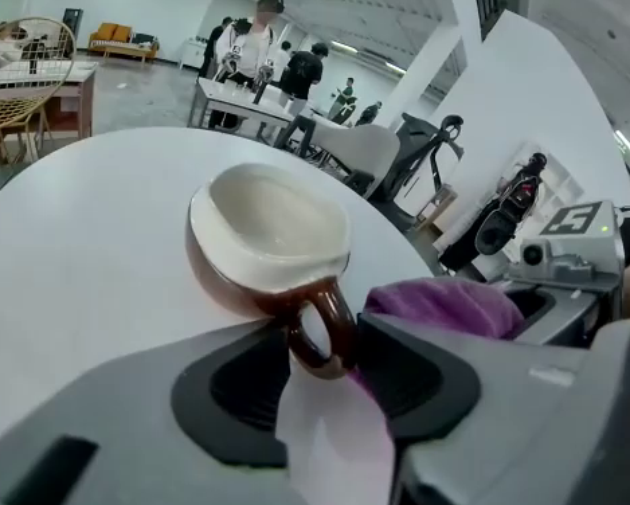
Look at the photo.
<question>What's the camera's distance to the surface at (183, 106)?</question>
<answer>1.965 m</answer>
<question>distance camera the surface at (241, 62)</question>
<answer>0.913 m</answer>
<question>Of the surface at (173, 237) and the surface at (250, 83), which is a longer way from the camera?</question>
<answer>The surface at (250, 83)</answer>
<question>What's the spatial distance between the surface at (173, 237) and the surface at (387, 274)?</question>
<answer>0.221 m</answer>
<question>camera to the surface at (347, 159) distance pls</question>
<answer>0.909 m</answer>
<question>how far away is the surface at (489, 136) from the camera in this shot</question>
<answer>1.699 m</answer>
